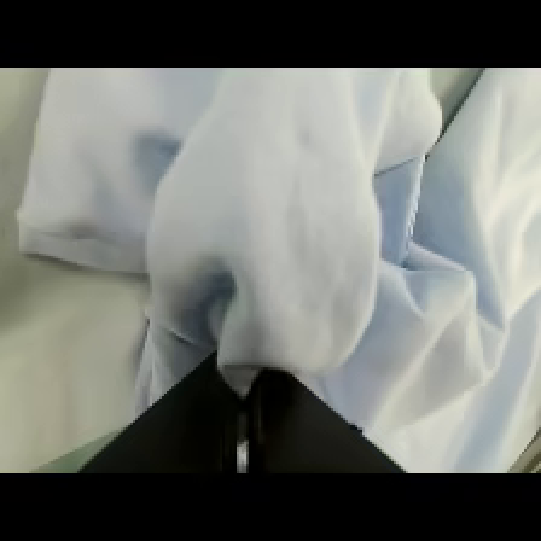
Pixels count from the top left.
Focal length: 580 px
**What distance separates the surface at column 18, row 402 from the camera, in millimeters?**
Around 161 millimeters

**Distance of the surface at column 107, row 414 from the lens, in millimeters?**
Around 183 millimeters

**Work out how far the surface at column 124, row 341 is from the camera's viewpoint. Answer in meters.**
Around 0.176 meters

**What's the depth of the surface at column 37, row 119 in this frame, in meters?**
Around 0.135 meters

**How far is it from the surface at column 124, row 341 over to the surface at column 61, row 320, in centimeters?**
Around 2.2 centimeters

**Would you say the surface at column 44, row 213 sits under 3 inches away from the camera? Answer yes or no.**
No

